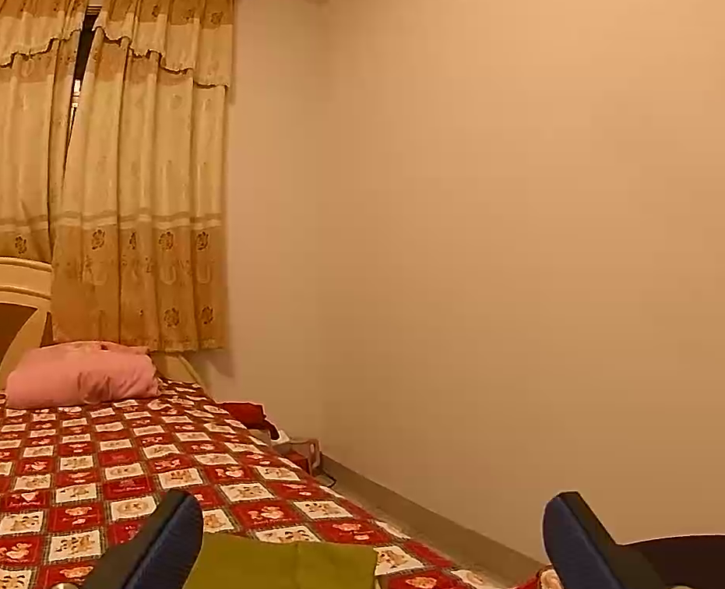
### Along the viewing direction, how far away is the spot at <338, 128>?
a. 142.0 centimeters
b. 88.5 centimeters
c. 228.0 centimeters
c

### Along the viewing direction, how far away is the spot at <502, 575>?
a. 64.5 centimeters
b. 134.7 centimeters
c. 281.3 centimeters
b

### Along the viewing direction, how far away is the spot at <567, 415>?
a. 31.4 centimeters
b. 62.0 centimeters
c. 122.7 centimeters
c

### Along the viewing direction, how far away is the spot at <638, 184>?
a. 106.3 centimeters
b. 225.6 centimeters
a

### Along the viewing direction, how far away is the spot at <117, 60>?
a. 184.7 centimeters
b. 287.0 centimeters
a

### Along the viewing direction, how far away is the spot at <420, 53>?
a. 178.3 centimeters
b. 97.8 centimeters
a

